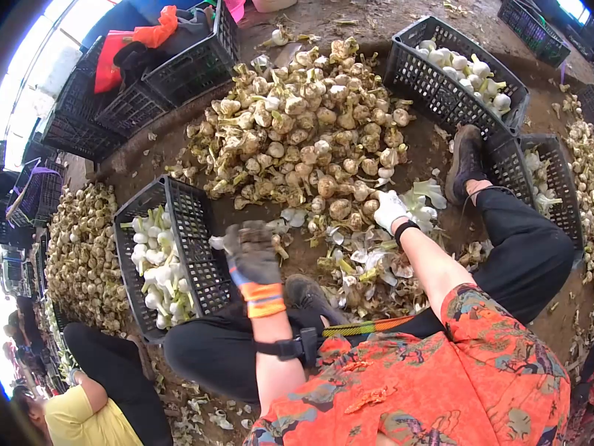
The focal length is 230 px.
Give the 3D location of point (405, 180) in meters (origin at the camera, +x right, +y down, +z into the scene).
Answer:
(0.326, -0.134, 0.634)

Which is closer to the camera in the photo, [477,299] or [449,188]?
[477,299]

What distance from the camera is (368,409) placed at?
0.166m

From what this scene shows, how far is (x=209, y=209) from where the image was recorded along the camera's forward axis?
73.1 cm

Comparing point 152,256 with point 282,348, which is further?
point 152,256

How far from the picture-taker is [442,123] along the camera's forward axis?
59.9 centimetres

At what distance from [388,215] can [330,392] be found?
416 mm

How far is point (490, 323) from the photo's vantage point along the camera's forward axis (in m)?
0.172

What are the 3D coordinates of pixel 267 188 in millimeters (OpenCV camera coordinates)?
(-85, -98, 642)

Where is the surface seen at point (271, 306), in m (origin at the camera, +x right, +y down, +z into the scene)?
(-0.045, 0.139, 0.366)

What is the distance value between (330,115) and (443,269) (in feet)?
1.576

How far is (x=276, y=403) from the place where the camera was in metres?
0.212

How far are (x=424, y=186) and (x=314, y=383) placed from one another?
2.012 feet

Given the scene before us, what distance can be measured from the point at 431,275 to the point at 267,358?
0.311 meters

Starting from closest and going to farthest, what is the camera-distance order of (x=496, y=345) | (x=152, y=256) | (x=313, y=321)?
(x=496, y=345)
(x=313, y=321)
(x=152, y=256)

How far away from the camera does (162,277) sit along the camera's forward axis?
521 millimetres

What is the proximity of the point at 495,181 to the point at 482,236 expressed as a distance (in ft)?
0.642

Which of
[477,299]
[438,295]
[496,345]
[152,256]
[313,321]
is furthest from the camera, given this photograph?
[152,256]

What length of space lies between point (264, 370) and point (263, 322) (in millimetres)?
85

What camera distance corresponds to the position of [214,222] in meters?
0.731

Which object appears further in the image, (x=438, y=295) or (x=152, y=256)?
(x=152, y=256)

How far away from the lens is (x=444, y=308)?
0.265 meters

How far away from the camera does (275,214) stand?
0.695 metres
